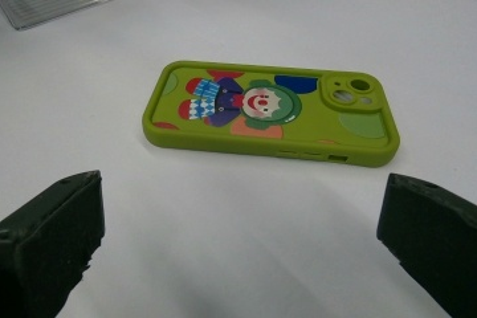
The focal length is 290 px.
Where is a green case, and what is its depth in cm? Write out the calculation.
Pixel: (249, 109)
Edges: (150, 99), (394, 122)
Span in pixels = sqrt((394 - 150)^2 + (122 - 99)^2) = 245 px
Real span ≈ 15.0 cm
Distance from the camera = focal length * real span / span in pixels = 290 * 15.0 / 245 = 17.8 cm
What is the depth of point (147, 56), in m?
0.246
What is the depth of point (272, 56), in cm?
23.7
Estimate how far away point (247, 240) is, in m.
0.140
